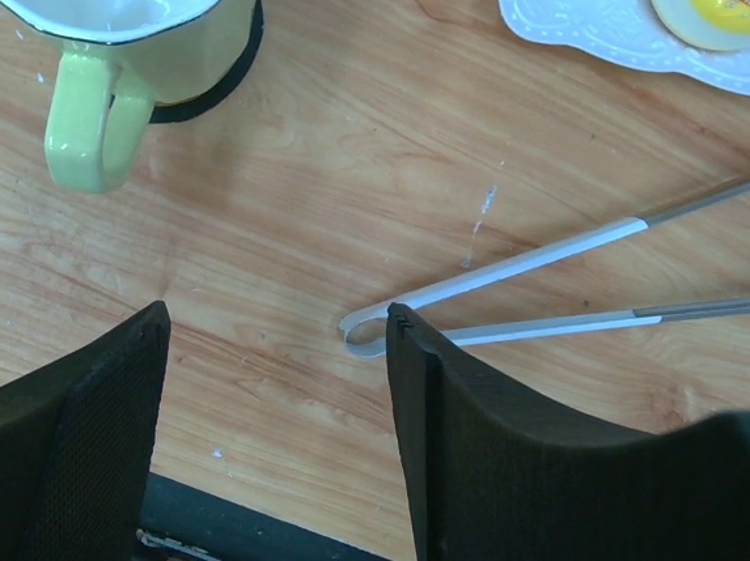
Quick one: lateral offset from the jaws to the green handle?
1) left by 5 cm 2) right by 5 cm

1

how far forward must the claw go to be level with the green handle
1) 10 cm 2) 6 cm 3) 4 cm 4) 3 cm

3

